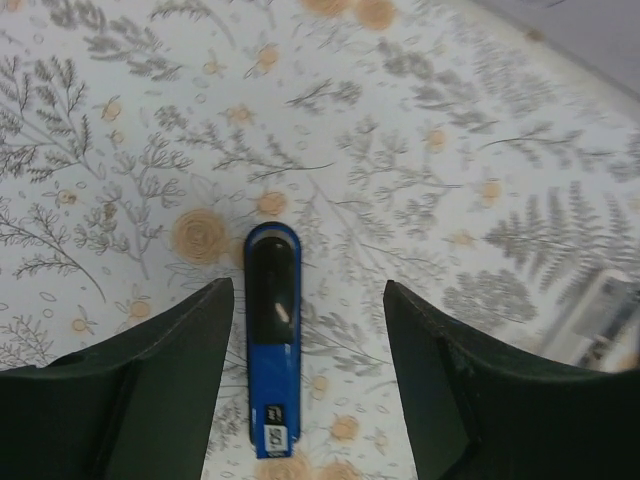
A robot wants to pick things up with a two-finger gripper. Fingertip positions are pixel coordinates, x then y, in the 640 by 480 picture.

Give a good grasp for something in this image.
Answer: [[232, 343], [314, 341]]

